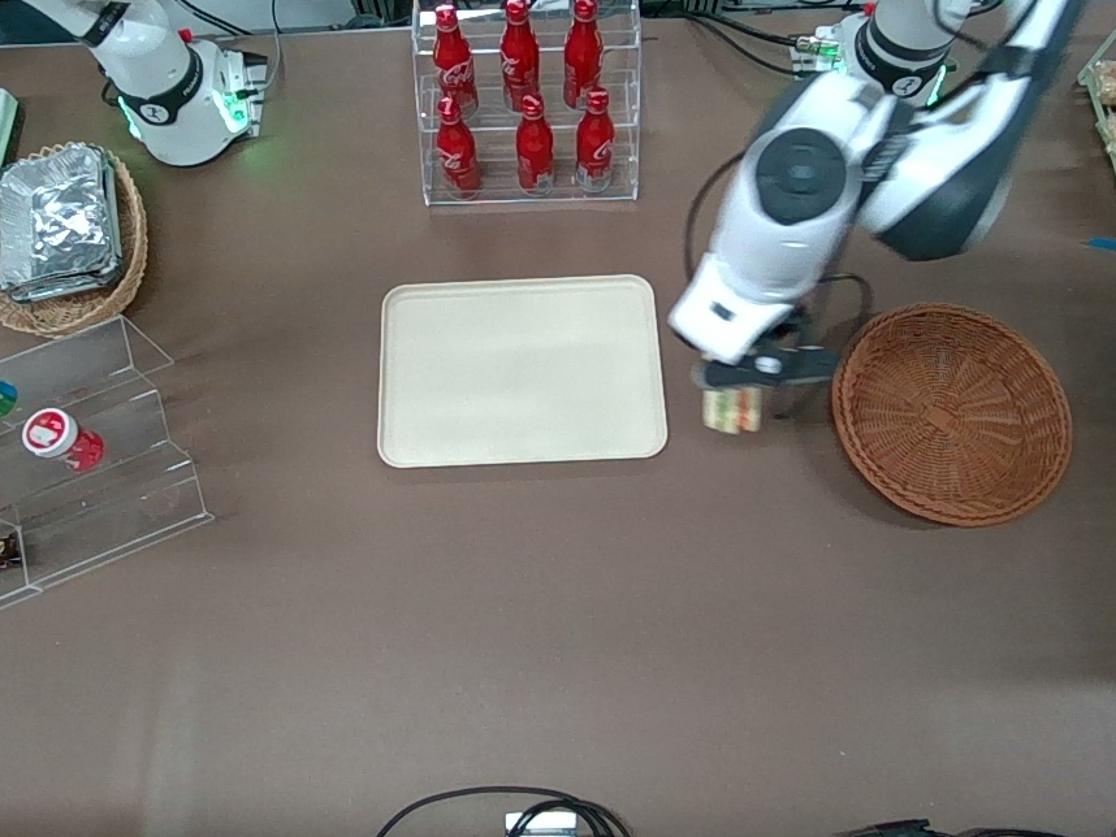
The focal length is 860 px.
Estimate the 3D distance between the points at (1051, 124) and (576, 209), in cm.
71.0
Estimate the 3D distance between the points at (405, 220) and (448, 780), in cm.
74.5
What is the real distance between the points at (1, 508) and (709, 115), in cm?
111.3
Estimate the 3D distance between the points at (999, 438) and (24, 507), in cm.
123.9
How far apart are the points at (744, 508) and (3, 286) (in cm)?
101.4
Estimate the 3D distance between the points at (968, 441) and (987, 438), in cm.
2.6
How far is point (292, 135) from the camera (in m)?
1.319
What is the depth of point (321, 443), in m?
1.128
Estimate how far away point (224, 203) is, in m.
1.280
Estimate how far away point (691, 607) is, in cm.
102.3
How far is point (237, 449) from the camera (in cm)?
113.1
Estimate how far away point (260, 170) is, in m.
1.297
